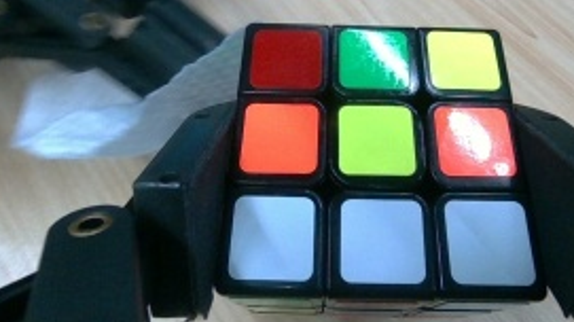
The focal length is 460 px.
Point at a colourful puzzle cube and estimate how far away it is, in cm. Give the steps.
Pixel: (378, 159)
Endpoints: (234, 167), (522, 174)
Size in pixels = sqrt((522 - 234)^2 + (174 - 167)^2) = 288 px
Actual size ≈ 4.9 cm
Distance from the camera = focal length * actual size / size in pixels = 460 * 4.9 / 288 = 7.8 cm
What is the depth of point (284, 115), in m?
0.081
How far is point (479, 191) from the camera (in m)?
0.077
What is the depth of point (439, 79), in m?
0.086
